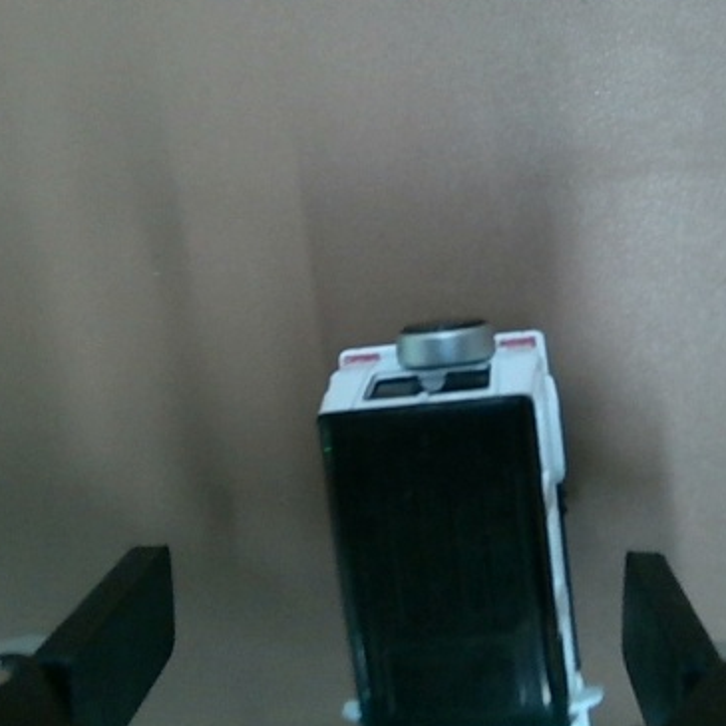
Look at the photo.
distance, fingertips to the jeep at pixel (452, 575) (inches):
0.9
